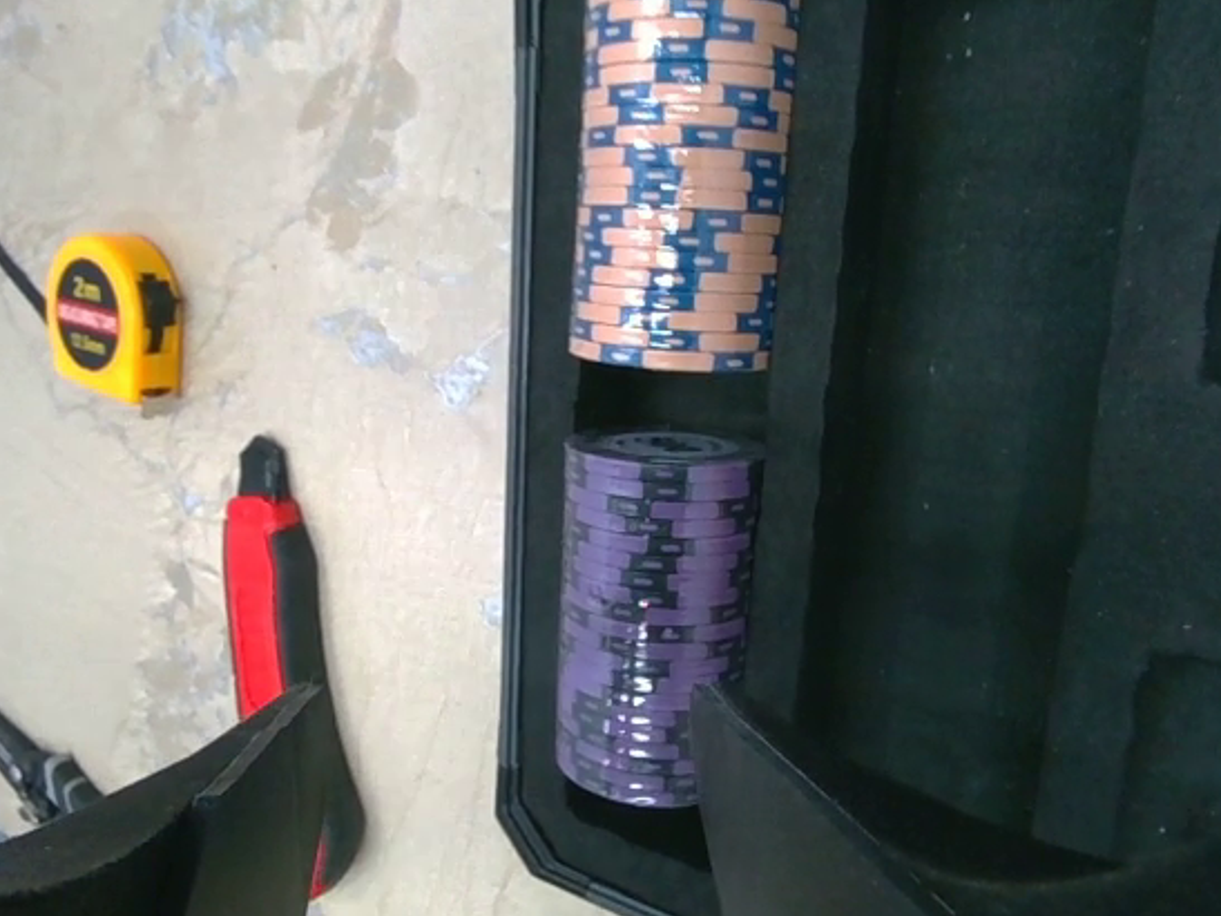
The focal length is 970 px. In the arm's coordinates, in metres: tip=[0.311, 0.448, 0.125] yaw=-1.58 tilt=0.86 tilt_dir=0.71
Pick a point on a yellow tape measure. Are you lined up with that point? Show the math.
Yellow tape measure: pixel (110, 311)
Spot straight below the gripper: (645, 635)
Offset right in the picture ≈ -0.236 m
Offset up in the picture ≈ 0.064 m
Picture right, in the arm's axes = (cos(yaw), sin(yaw)) = (cos(-1.58), sin(-1.58)) = (-0.009, -1.000)
Picture up, in the arm's axes = (-sin(yaw), cos(yaw)) = (1.000, -0.009)
Move = offset right × picture right + offset up × picture up = -0.236 × (-0.009, -1.000) + 0.064 × (1.000, -0.009) = (0.066, 0.235) m
Goal = tip + move = (0.311, 0.448) + (0.066, 0.235) = (0.377, 0.683) m
Length of the move = √(0.066² + 0.235²) = 0.244 m
Lined up (within 0.02 m)? 0.244 ≥ 0.02, so no
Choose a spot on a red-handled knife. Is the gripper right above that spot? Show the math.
Red-handled knife: pixel (275, 628)
Spot straight below the gripper: (645, 635)
Offset right in the picture ≈ -0.166 m
Offset up in the picture ≈ -0.041 m
Picture right, in the arm's axes = (cos(yaw), sin(yaw)) = (cos(-1.58), sin(-1.58)) = (-0.009, -1.000)
Picture up, in the arm's axes = (-sin(yaw), cos(yaw)) = (1.000, -0.009)
Move = offset right × picture right + offset up × picture up = -0.166 × (-0.009, -1.000) + (-0.041) × (1.000, -0.009) = (-0.040, 0.166) m
Goal = tip + move = (0.311, 0.448) + (-0.040, 0.166) = (0.271, 0.614) m
Length of the move = √((-0.040)² + 0.166²) = 0.171 m
Lined up (within 0.02 m)? 0.171 ≥ 0.02, so no
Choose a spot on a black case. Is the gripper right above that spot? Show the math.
Black case: pixel (1150, 557)
Spot straight below the gripper: (645, 635)
Offset right in the picture ≈ 0.077 m
Offset up in the picture ≈ 0.022 m
Picture right, in the arm's axes = (cos(yaw), sin(yaw)) = (cos(-1.58), sin(-1.58)) = (-0.009, -1.000)
Picture up, in the arm's axes = (-sin(yaw), cos(yaw)) = (1.000, -0.009)
Move = offset right × picture right + offset up × picture up = 0.077 × (-0.009, -1.000) + 0.022 × (1.000, -0.009) = (0.021, -0.077) m
Goal = tip + move = (0.311, 0.448) + (0.021, -0.077) = (0.332, 0.371) m
Length of the move = √(0.021² + (-0.077)²) = 0.080 m
Lined up (within 0.02 m)? 0.080 ≥ 0.02, so no
